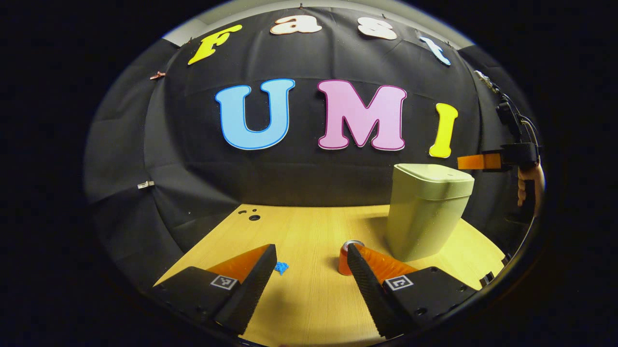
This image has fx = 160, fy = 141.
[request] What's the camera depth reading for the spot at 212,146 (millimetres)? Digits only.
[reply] 574
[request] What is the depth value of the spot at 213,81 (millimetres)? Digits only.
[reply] 453
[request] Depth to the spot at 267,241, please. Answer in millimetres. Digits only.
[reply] 489
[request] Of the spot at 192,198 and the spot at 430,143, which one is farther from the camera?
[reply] spot at 192,198
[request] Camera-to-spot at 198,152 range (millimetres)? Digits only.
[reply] 583
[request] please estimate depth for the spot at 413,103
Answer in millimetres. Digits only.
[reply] 467
